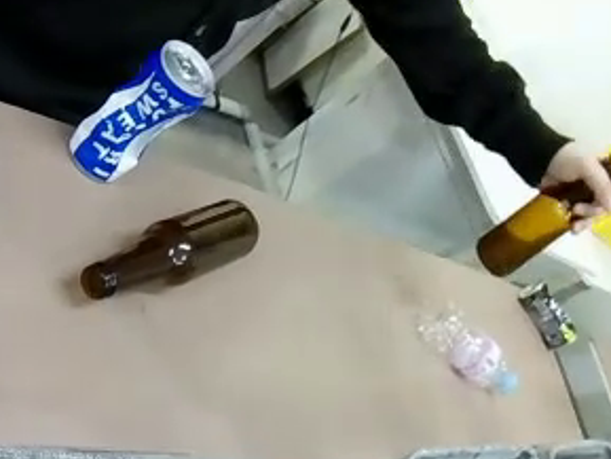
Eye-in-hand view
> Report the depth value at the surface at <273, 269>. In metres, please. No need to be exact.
That's 0.7 meters.
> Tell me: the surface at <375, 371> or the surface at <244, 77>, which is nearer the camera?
It's the surface at <375, 371>.
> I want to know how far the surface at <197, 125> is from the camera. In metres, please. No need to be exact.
Approximately 2.5 meters.
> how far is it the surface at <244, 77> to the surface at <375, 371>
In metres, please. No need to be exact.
Around 2.2 meters, point to point.
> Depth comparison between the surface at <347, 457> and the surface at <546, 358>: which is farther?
The surface at <546, 358> is the more distant one.
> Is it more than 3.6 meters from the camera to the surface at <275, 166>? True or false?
false
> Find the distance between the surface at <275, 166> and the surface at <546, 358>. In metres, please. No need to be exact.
Roughly 1.6 meters in a straight line.
